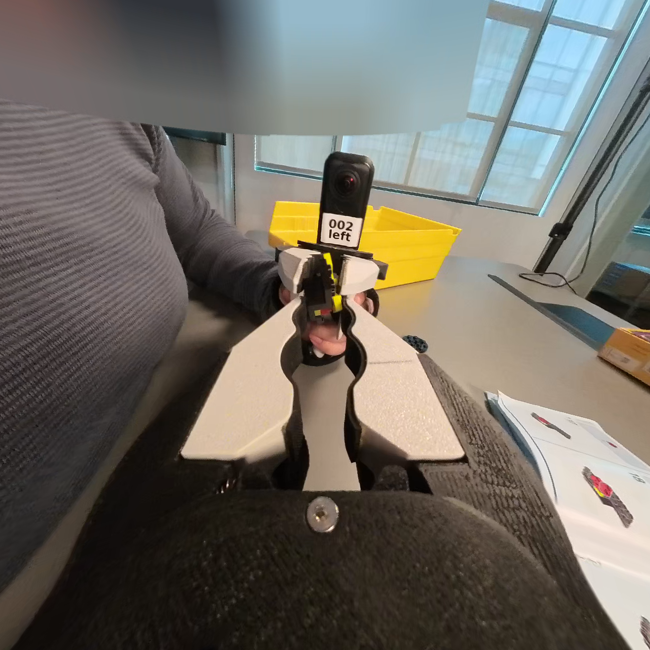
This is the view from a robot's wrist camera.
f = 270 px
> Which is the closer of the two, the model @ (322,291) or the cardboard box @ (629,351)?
The model.
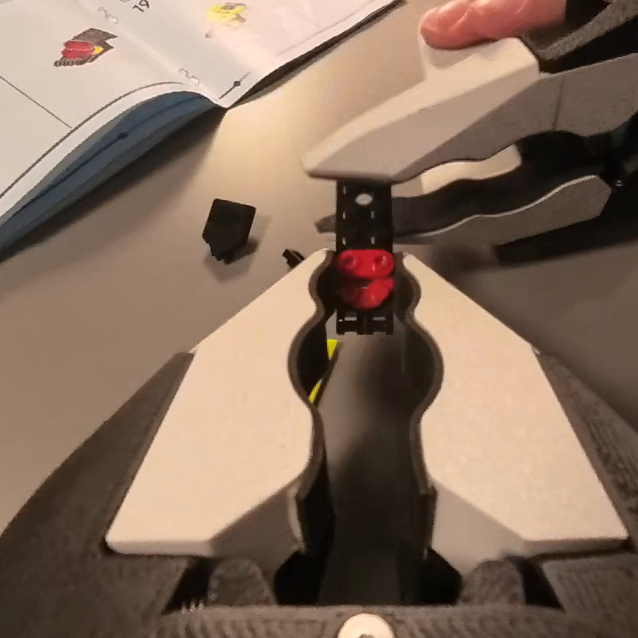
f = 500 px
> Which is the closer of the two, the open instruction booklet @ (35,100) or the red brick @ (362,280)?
The red brick.
